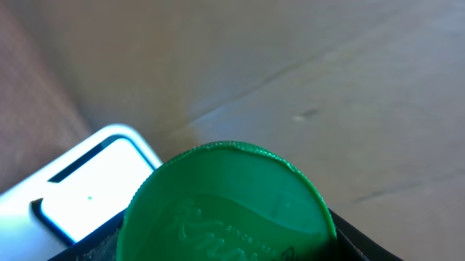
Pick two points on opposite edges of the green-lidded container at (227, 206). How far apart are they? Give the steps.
Physical size ≈ 6.1 cm
Edge pixels: (131, 201), (323, 201)
Apparent size = 323 − 131 = 192 px
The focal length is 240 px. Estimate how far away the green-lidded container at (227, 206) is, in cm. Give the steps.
Distance = focal length × physical size / apparent size = 240 × 6.1 / 192 = 7.6 cm
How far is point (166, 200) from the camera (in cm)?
7.2
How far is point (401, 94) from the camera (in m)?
0.186
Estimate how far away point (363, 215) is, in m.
0.220
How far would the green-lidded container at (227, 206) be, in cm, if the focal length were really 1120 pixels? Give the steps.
Distance = focal length × physical size / apparent size = 1120 × 6.1 / 192 = 35.6 cm
